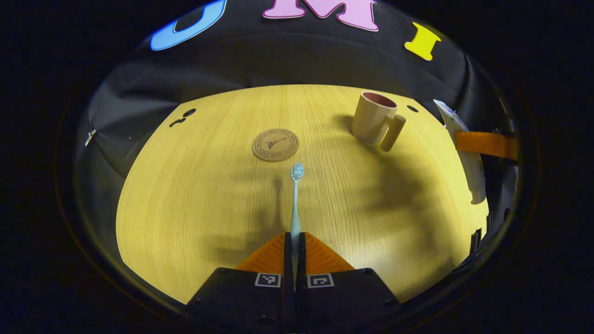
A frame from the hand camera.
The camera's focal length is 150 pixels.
Hey, how wide's the coaster near column 275, row 145?
A: 8.9 cm
B: 35.4 cm
C: 17.7 cm

A: 8.9 cm

